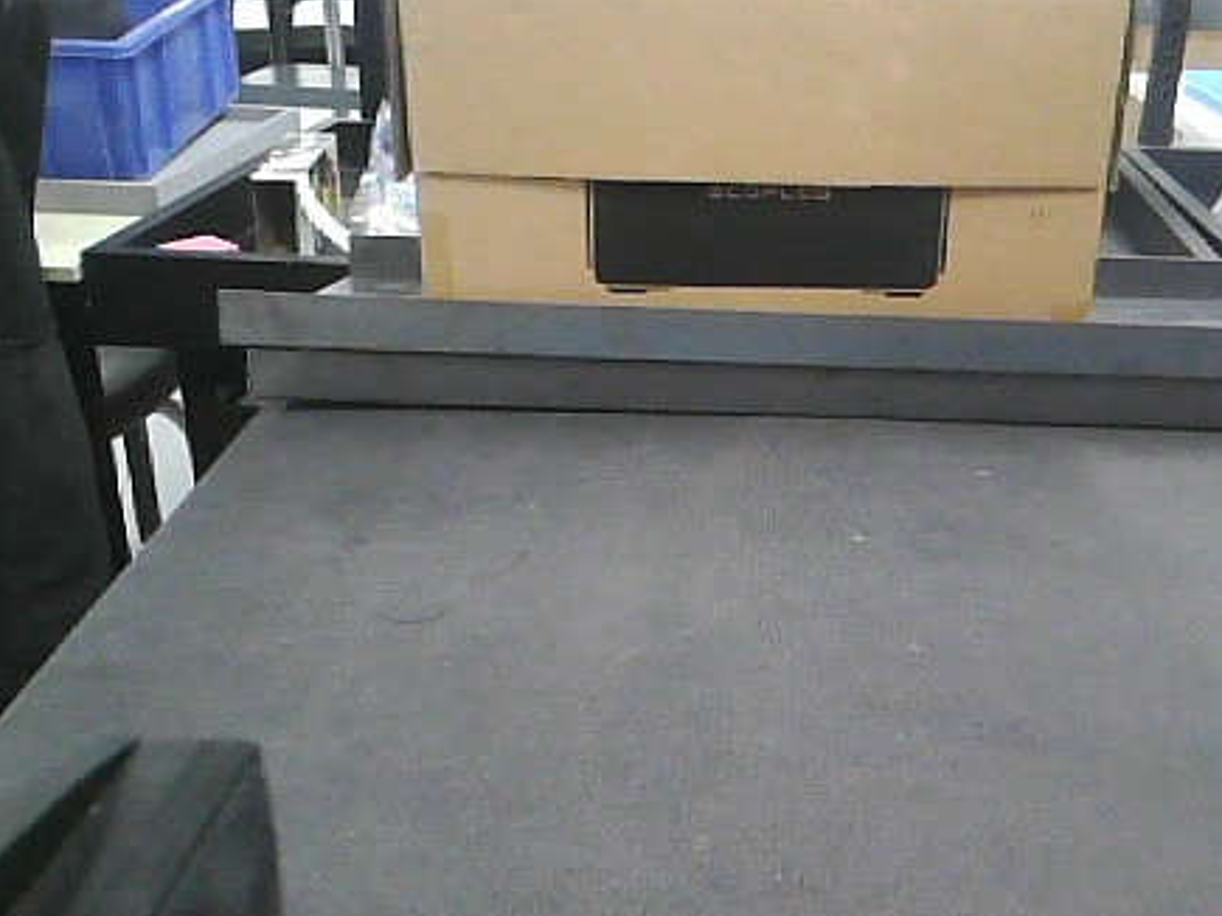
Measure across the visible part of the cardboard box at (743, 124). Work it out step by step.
Real span ~ 44.1 cm
Edges: (412, 114), (1117, 136)
Span in pixels = sqrt((1117 - 412)**2 + (136 - 114)**2) = 705 px
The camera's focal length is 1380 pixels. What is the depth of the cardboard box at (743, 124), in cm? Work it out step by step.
Distance from the camera = focal length * real span / span in pixels = 1380 * 44.1 / 705 = 86.3 cm
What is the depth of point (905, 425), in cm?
91.9
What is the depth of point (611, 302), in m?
0.91
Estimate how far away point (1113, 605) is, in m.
0.73
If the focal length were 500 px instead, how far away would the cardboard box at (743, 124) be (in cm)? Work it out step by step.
Distance from the camera = focal length * real span / span in pixels = 500 * 44.1 / 705 = 31.3 cm
